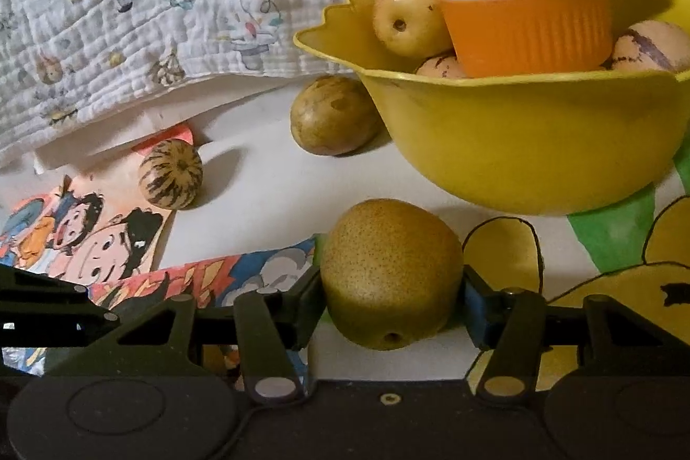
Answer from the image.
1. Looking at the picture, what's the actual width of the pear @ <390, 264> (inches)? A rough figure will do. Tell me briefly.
A grasp on the pear @ <390, 264> requires a jaw opening of about 2 in.
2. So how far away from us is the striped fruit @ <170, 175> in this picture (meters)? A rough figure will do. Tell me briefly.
In this image, the depth of the striped fruit @ <170, 175> is roughly 0.24 m.
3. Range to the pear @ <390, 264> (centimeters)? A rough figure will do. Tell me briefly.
The camera is separated from the pear @ <390, 264> by 12 cm.
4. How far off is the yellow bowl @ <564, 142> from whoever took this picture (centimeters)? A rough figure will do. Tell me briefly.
The yellow bowl @ <564, 142> is at a depth of 12 cm.
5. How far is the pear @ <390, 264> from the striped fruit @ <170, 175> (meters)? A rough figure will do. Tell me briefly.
The estimated distance from the striped fruit @ <170, 175> to the pear @ <390, 264> is 0.20 m.
